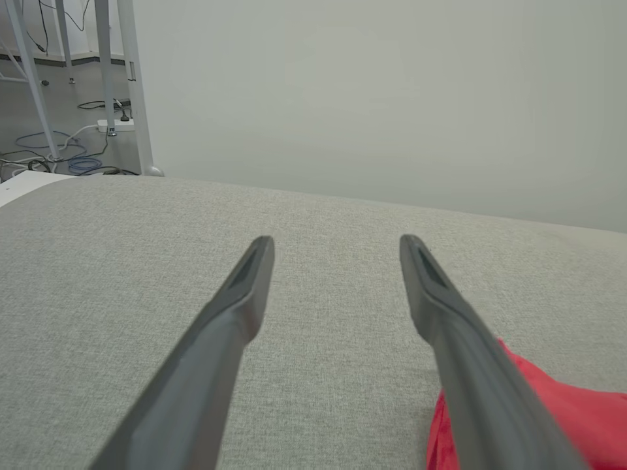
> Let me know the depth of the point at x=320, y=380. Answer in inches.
about 8.6 inches
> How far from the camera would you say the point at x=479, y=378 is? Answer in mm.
about 62 millimetres
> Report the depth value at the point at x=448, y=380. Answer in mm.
about 71 millimetres
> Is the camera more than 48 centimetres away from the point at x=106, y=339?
no
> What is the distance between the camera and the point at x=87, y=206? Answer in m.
about 0.365 metres
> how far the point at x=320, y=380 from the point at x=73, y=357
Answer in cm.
about 16.5 centimetres
